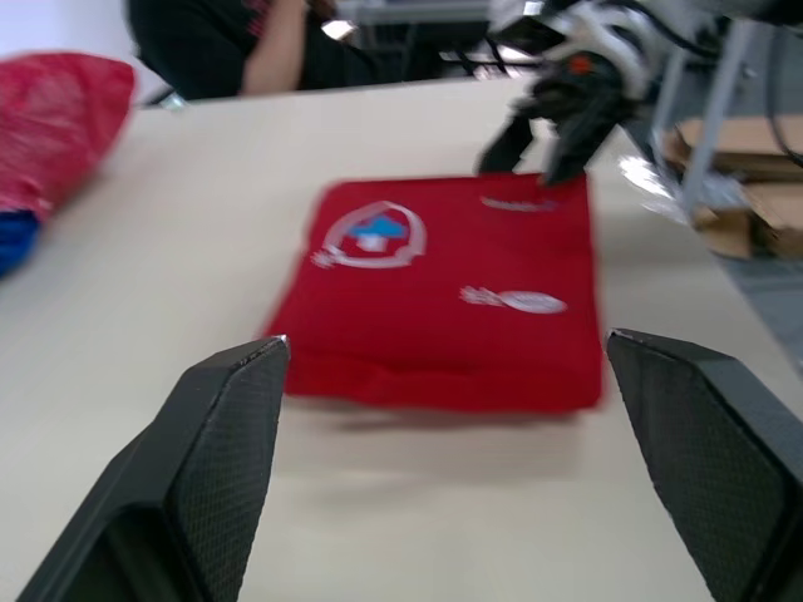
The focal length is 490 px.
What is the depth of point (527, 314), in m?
0.25
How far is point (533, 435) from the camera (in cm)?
25.1
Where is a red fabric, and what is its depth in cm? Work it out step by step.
Position in the image: (65, 100)
Endpoints: (67, 53), (67, 195)
Apparent span = 195 - 53 = 142 px
Real span: about 14.4 cm
Distance from the camera = focal length * real span / apparent span = 490 * 14.4 / 142 = 49.7 cm
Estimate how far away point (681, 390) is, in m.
0.08
